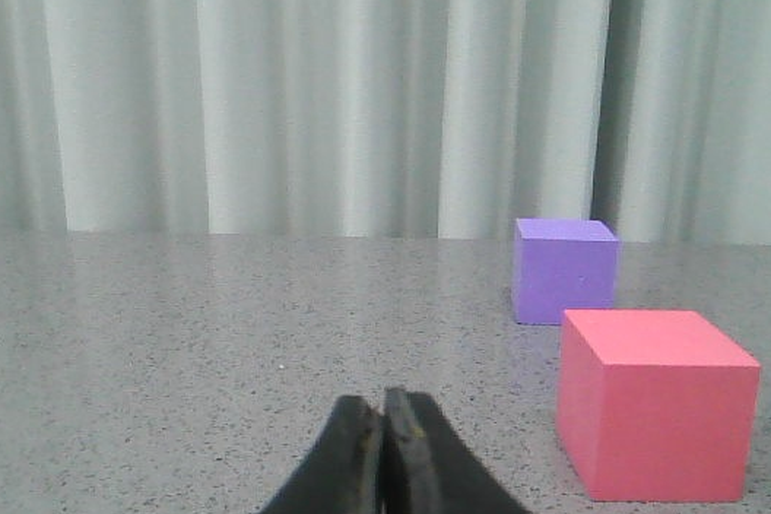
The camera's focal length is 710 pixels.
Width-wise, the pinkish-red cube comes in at 8.4 centimetres.
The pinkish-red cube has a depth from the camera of 27.8 centimetres.
